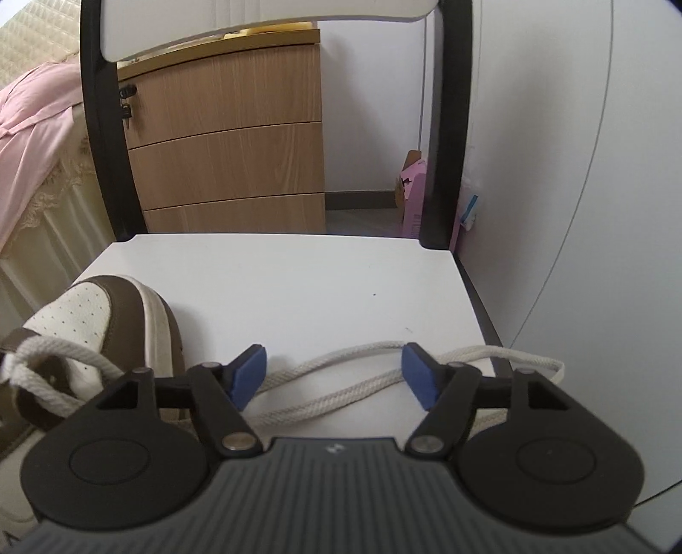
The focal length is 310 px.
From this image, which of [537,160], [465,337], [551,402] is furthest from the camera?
[537,160]

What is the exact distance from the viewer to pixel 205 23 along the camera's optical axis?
175 millimetres

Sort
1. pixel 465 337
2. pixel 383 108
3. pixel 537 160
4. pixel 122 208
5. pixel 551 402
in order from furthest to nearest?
pixel 383 108 > pixel 537 160 > pixel 122 208 > pixel 465 337 > pixel 551 402

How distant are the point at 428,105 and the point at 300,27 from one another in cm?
55.2

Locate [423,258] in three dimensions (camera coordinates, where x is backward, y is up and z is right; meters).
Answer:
(-0.245, 0.013, 0.072)

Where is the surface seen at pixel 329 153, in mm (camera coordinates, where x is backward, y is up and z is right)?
(-997, 399, -9)

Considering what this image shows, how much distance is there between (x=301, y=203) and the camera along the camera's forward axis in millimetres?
617

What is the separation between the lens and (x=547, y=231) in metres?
0.392

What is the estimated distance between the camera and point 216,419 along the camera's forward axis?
0.064 m

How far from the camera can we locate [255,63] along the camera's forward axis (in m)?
0.434

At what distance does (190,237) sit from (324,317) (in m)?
0.162

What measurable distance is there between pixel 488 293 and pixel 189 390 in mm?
632

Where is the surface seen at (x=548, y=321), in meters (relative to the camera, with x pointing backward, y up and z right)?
(-0.398, -0.070, 0.326)

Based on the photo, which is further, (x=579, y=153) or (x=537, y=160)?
(x=537, y=160)

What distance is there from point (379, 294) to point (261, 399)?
105 millimetres

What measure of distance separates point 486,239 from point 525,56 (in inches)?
14.72

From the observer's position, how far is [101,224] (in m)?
0.557

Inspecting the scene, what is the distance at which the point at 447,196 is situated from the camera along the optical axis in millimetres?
232

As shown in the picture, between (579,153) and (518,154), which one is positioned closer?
(579,153)

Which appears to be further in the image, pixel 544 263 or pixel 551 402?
pixel 544 263

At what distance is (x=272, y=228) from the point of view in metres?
0.649

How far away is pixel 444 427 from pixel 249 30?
61.4cm

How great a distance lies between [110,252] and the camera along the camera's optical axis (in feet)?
0.882
